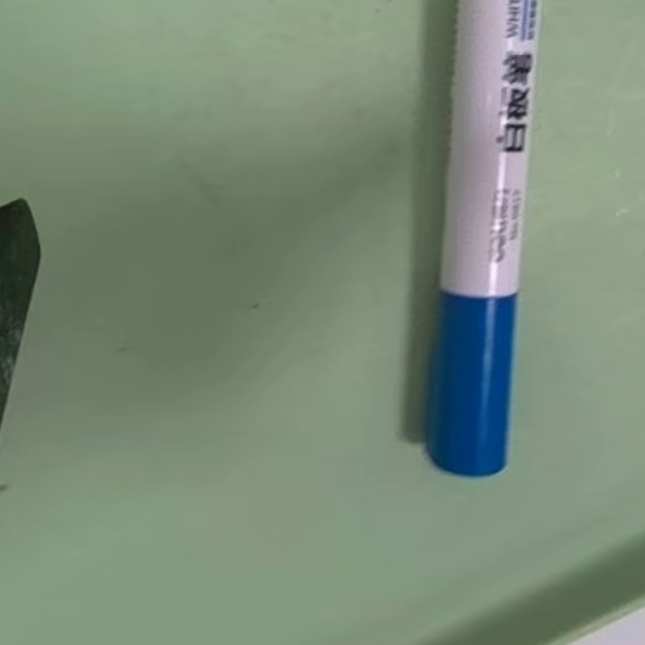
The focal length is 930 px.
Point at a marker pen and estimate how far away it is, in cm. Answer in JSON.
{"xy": [501, 100], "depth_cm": 17.3}
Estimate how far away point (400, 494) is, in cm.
20.5
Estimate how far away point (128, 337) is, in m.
0.196
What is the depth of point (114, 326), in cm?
19.5
